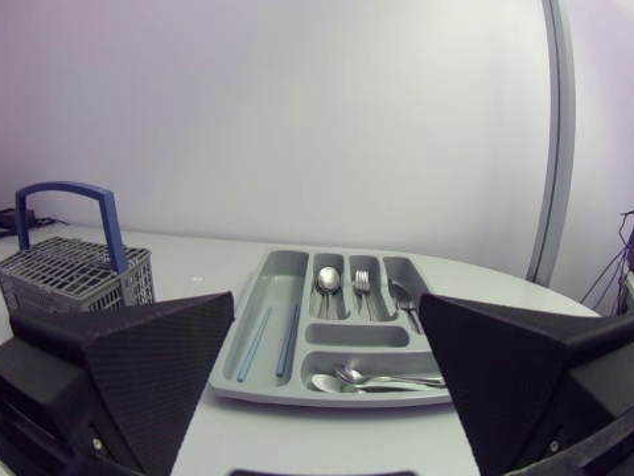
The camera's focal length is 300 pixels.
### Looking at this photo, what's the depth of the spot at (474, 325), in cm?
Close to 6.7 centimetres.

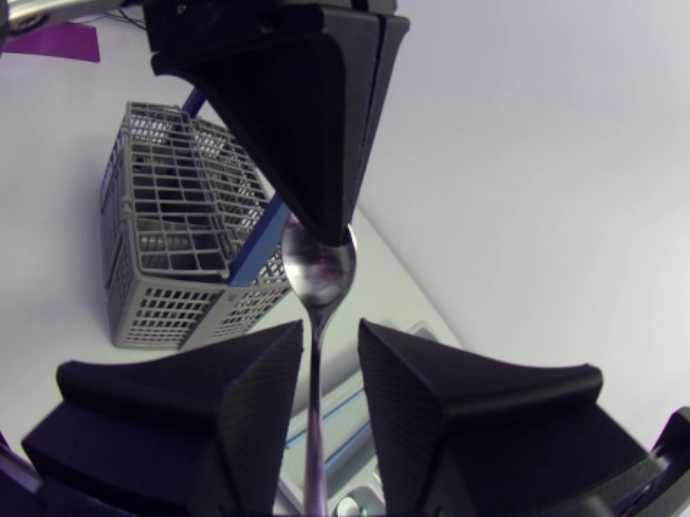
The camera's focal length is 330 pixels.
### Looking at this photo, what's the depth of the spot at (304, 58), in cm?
Close to 6.7 centimetres.

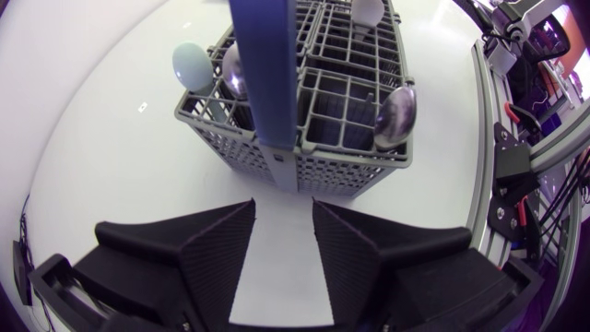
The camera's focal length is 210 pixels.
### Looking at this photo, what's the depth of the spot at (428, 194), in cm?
Close to 20.3 centimetres.

